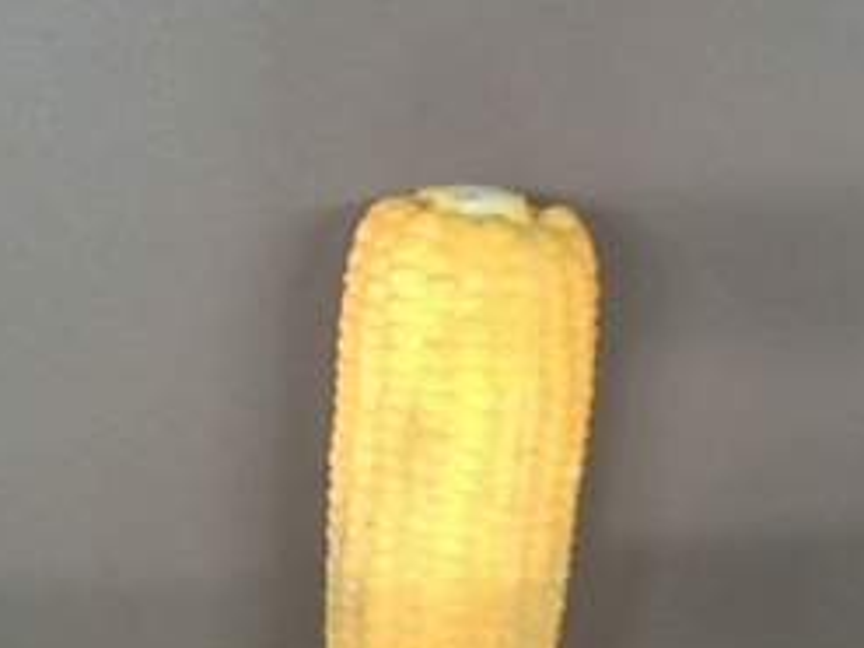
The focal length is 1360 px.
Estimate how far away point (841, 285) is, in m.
0.30
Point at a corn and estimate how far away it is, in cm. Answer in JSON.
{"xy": [470, 285], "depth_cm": 25.6}
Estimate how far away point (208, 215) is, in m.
0.29
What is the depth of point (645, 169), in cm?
29.0
